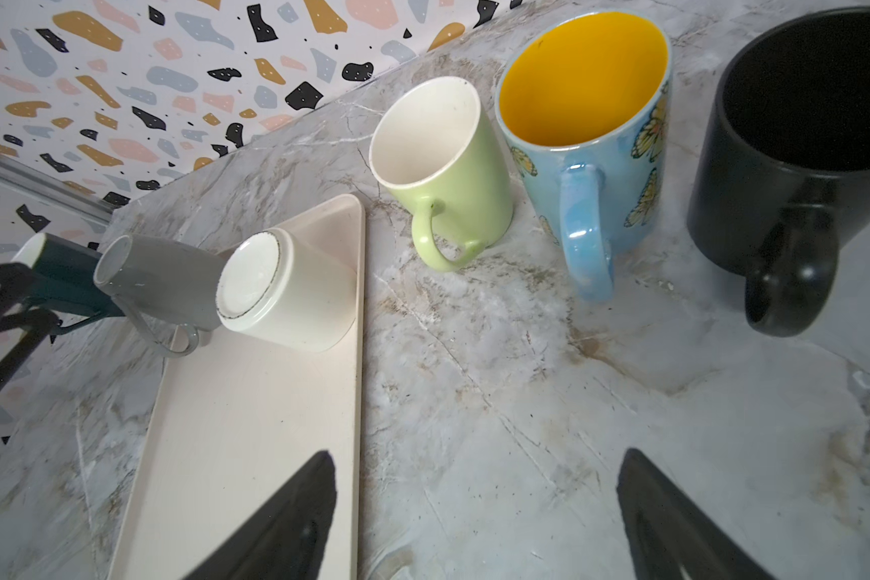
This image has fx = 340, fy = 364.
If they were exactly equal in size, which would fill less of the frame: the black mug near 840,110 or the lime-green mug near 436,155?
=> The lime-green mug.
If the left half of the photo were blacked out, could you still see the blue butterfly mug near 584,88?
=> Yes.
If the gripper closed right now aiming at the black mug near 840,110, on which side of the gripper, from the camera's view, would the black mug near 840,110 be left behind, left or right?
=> Right.
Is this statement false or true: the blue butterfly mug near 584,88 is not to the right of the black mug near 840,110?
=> True.
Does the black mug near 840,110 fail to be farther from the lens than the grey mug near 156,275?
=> Yes.
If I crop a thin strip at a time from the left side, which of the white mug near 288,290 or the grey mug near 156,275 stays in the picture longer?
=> The white mug.
